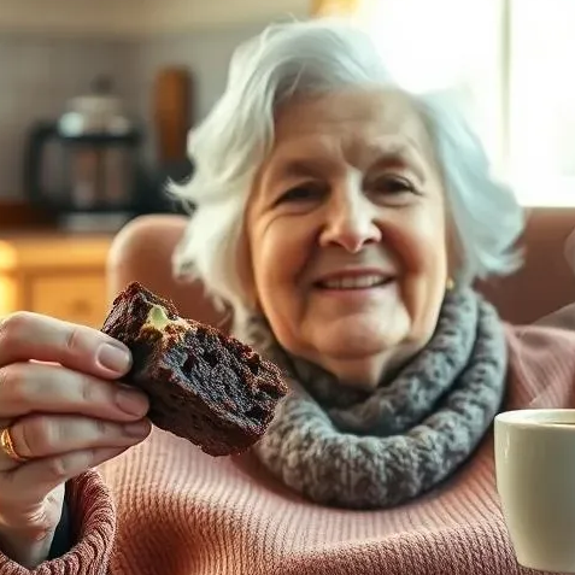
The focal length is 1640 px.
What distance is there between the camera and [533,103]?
359 cm

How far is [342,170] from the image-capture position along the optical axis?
5.34 feet

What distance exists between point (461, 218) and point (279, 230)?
207 mm

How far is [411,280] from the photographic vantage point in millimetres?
1615

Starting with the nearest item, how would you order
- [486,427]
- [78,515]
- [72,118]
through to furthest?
1. [78,515]
2. [486,427]
3. [72,118]

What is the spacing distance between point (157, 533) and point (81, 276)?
2.23 metres

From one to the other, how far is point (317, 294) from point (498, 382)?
0.20 m

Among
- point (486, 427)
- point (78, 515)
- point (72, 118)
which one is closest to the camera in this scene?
point (78, 515)

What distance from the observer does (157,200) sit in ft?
13.7

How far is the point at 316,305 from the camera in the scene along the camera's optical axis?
160cm

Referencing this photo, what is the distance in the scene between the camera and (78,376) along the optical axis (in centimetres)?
113

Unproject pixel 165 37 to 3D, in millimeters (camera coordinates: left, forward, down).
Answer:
(338, 4607, -693)

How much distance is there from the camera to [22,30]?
4.50m

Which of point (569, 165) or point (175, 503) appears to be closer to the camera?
point (175, 503)

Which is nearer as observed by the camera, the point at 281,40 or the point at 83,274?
the point at 281,40

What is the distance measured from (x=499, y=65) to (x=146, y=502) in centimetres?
237

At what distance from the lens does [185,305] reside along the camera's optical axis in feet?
6.02

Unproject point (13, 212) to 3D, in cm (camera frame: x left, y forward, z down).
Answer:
(74, 448, -20)

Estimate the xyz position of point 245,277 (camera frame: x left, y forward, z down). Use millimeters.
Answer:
(44, 1726, -10)

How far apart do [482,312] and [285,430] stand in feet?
0.89

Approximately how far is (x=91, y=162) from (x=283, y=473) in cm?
281

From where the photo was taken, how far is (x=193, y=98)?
14.8ft

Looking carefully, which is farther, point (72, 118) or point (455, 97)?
point (72, 118)
